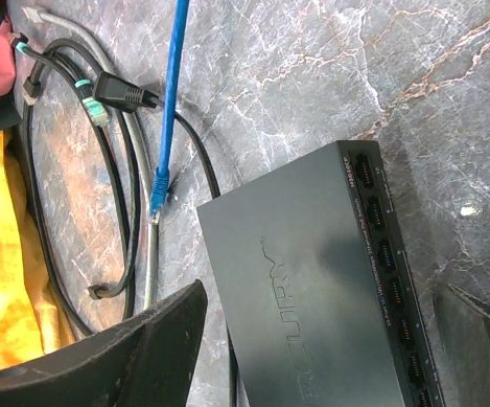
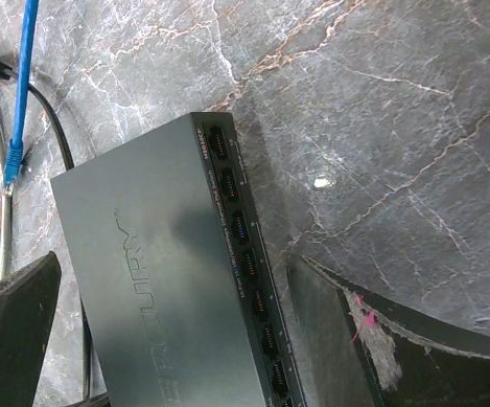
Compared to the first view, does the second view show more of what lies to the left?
No
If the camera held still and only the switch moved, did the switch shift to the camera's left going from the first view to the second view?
Yes
